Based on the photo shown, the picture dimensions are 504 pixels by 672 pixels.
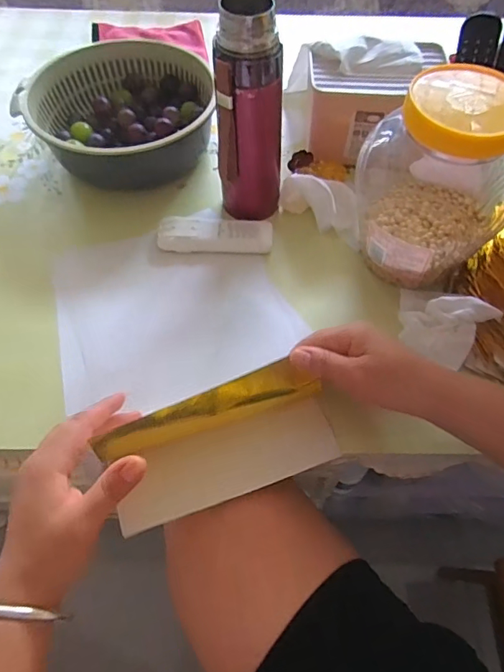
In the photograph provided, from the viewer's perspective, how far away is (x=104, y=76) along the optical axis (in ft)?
2.07

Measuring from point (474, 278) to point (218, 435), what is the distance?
303mm

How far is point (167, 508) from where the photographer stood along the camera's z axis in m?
0.37

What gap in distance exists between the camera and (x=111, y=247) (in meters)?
0.53

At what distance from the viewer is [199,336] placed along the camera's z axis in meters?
0.47

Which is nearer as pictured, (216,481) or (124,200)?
(216,481)

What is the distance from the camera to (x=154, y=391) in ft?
1.44

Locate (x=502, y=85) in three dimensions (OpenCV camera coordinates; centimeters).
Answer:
(20.3, -20.2, 37.0)

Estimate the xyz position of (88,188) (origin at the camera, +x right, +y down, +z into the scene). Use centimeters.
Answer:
(-20.3, -18.4, 59.4)

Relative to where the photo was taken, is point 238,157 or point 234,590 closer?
point 234,590

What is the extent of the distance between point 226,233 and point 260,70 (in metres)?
0.17

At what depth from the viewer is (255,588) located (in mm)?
374

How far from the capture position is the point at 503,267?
1.431ft

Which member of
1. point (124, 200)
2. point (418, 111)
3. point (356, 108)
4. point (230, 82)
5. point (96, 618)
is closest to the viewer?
point (418, 111)

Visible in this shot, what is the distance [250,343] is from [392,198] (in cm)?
22.4

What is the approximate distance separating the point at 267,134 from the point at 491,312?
284mm

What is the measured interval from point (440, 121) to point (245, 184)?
220 millimetres

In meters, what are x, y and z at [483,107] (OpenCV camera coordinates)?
(0.182, -0.179, 0.360)

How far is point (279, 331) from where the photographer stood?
47.3cm

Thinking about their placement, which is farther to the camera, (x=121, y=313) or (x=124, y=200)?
(x=124, y=200)

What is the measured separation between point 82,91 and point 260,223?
1.029 ft

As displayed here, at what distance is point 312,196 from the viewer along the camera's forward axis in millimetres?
534

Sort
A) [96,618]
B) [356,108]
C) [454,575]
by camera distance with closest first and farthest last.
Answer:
[356,108] → [454,575] → [96,618]
